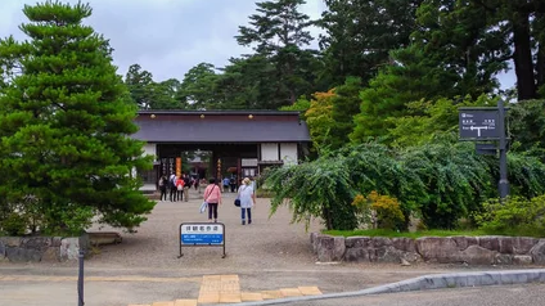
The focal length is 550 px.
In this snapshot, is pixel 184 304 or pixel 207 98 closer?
pixel 184 304

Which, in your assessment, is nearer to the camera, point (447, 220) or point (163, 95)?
point (447, 220)

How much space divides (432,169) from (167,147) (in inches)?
1172

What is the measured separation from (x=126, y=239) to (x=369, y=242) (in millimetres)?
6116

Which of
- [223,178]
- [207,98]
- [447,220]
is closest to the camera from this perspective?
[447,220]

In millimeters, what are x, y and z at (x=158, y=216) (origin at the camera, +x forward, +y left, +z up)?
(19462, 3997, -2230)

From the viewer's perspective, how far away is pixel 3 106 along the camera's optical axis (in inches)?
473

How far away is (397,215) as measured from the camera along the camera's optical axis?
11348 mm

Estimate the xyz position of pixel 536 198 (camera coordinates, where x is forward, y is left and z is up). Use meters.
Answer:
(11.25, -5.29, -0.91)

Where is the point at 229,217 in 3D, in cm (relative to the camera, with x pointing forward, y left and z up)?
(1908, 148, -222)

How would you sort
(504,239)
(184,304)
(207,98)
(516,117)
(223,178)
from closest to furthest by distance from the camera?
1. (184,304)
2. (504,239)
3. (516,117)
4. (223,178)
5. (207,98)

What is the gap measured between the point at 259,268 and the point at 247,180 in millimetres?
6057

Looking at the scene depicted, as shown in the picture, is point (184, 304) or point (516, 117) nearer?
point (184, 304)

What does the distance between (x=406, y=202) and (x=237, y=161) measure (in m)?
31.1

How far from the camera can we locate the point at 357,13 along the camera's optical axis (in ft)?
110

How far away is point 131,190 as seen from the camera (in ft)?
41.4

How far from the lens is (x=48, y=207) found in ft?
39.1

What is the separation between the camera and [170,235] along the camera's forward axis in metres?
14.2

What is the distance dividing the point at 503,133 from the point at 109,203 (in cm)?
892

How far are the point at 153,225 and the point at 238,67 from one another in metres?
37.2

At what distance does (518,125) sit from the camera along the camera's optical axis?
17.1 m

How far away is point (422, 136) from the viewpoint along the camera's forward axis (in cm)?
1794

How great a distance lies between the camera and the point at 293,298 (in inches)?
306
